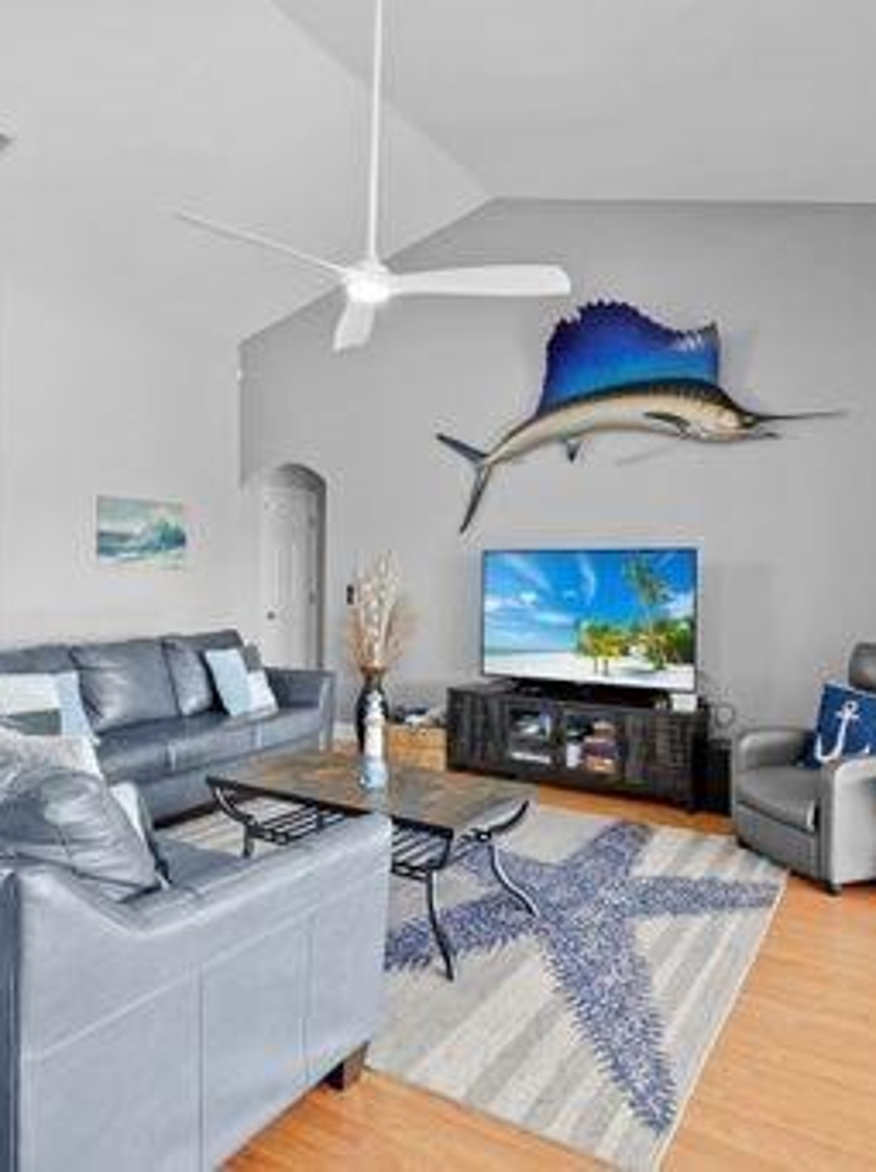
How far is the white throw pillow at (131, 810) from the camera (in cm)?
224.1
